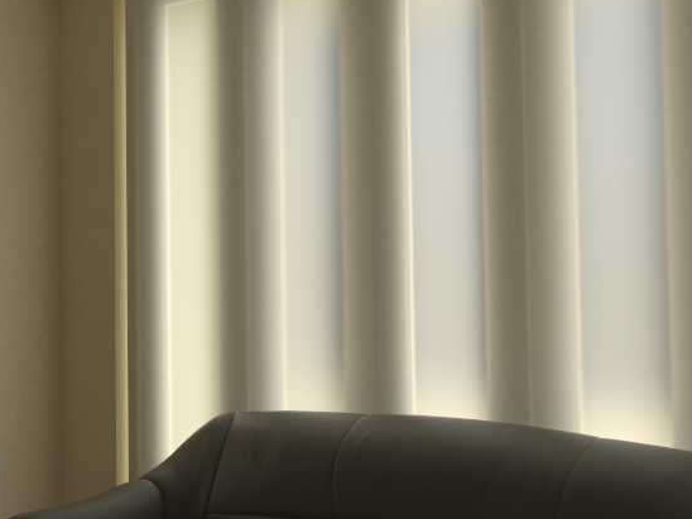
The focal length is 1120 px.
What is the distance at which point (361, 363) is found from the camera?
376 cm

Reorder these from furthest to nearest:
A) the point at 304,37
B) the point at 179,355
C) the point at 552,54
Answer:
the point at 179,355, the point at 304,37, the point at 552,54

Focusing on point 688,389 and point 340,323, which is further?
point 340,323

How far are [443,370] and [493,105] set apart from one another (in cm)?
84

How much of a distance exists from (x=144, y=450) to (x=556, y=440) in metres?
1.88

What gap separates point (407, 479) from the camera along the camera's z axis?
10.4 ft

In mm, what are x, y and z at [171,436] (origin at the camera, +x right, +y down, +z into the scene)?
(-670, 677, 4278)

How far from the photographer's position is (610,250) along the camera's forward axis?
3264 millimetres

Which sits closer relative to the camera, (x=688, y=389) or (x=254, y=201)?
(x=688, y=389)

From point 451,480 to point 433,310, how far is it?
0.66 meters

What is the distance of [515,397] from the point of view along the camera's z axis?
135 inches

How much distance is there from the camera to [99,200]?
14.9ft

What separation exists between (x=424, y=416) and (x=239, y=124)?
1327 mm

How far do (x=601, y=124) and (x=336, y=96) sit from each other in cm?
94

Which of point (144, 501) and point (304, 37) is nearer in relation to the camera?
point (144, 501)

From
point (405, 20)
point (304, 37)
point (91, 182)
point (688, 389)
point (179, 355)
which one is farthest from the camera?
point (91, 182)

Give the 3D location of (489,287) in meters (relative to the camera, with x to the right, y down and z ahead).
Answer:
(0.43, 0.08, 3.49)

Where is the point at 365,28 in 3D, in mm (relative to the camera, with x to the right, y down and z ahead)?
(65, -772, 3735)

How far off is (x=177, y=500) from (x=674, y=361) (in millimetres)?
1588

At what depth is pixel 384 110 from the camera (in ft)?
12.1

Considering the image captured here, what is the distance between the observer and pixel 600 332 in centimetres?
329

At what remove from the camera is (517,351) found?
343cm

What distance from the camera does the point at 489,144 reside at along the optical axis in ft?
11.4
